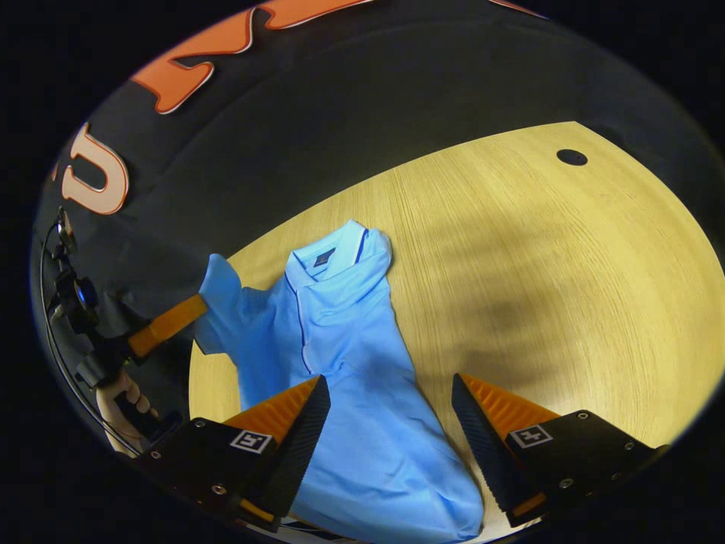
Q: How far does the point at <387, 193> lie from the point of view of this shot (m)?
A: 0.413
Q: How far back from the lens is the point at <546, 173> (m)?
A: 0.254
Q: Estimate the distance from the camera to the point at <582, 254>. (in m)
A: 0.179
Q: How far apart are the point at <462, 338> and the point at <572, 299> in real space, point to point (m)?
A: 0.123
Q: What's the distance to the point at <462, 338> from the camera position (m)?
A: 0.214
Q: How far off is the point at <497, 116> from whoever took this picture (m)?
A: 0.315
